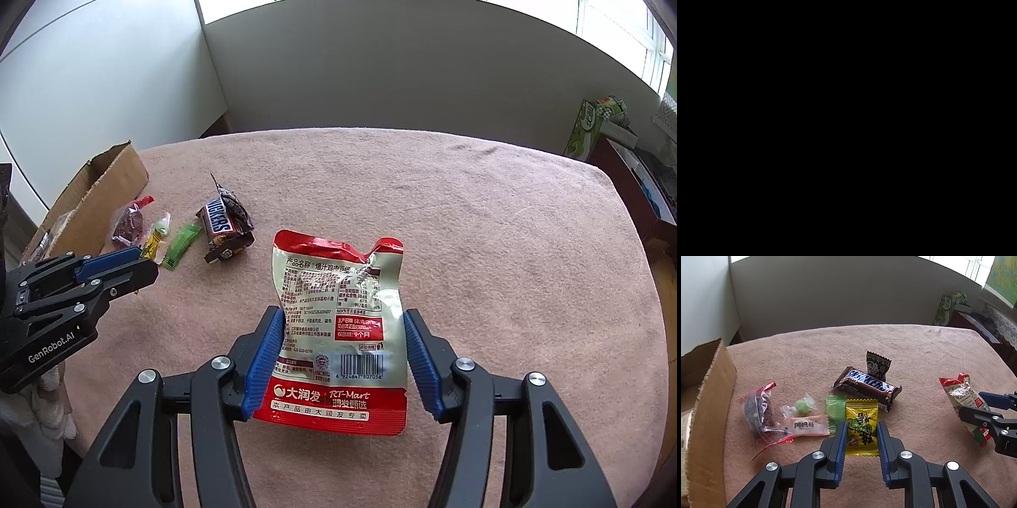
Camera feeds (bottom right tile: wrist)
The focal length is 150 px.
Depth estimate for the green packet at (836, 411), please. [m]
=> Close to 0.162 m.
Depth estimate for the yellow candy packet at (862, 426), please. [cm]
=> About 11.9 cm.
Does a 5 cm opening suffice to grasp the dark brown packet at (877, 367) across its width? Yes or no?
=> yes
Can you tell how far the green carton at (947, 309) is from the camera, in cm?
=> That's 73.6 cm.
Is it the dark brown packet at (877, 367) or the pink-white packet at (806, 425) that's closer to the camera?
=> That would be the pink-white packet.
